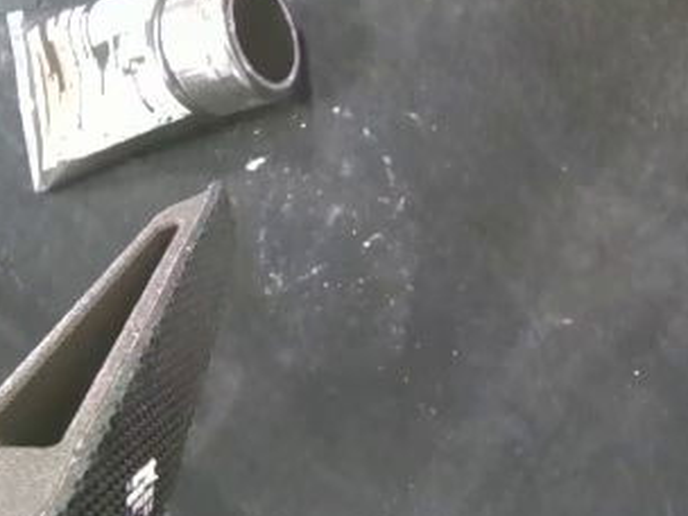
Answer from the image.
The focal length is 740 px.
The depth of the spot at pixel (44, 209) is 33 centimeters.
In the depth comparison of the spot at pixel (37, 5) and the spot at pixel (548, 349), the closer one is the spot at pixel (548, 349).
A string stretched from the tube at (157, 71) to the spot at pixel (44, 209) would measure 10 centimeters.
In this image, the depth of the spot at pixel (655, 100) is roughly 25 centimeters.
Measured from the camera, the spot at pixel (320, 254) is 29 centimeters away.
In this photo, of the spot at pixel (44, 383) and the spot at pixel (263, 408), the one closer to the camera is the spot at pixel (44, 383).
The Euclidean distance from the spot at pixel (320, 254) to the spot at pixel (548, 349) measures 10 centimeters.
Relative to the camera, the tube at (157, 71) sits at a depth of 27 centimeters.
